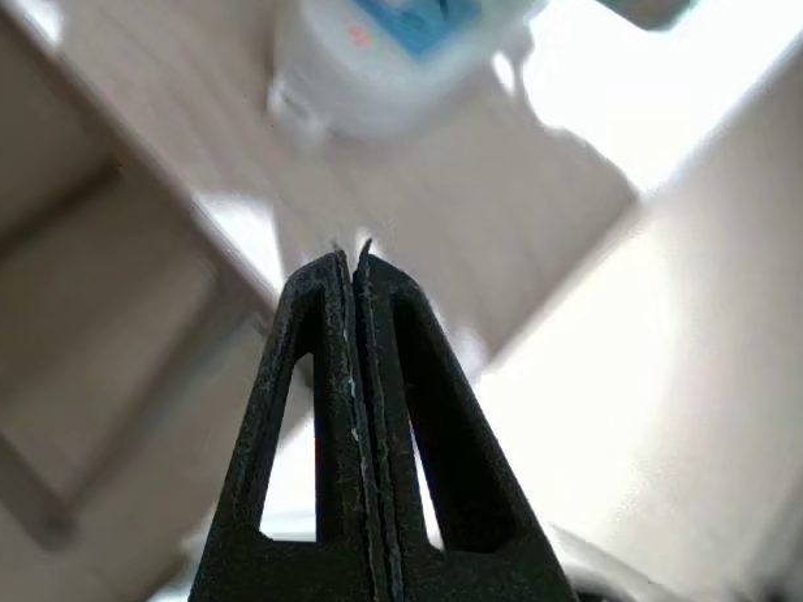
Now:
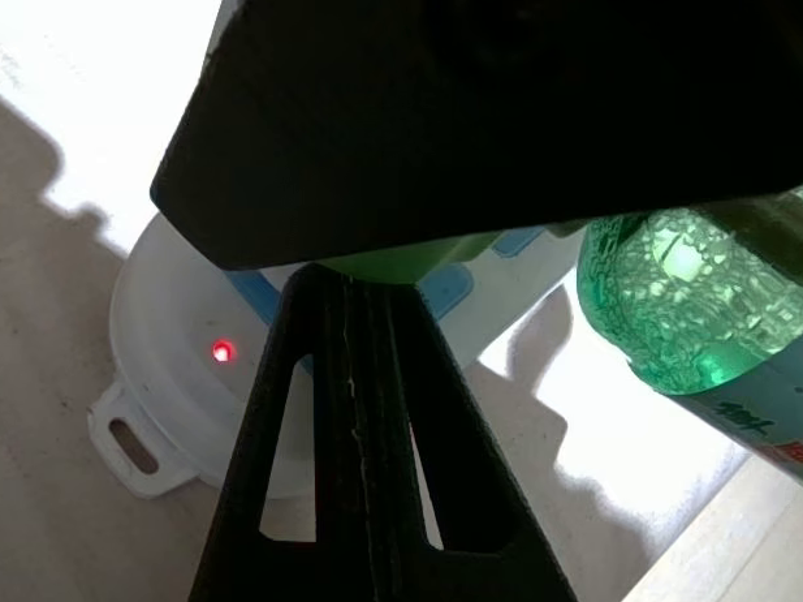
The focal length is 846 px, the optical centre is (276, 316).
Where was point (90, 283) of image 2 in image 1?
[254, 32]
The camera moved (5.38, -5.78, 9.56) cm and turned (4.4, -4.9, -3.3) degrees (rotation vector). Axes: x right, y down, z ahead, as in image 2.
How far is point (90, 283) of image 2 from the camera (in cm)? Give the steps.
Same point in image 1: (254, 32)
Lens distortion: small
With the camera's turn undone = (254, 32) rotated by (-4.4, 4.9, 3.3) degrees = (340, 103)
Shift in x = 340 − 90 = 250 px
Pixels from centre = 340 − 276 = 64 px
Depth = (focal length × move right − pixels from centre × move ahead) / shift = (846 × 5.38 − 64 × 9.56) / 250 = (4551.48 − 611.84) / 250 = 3939.64 / 250 = 15.8 cm
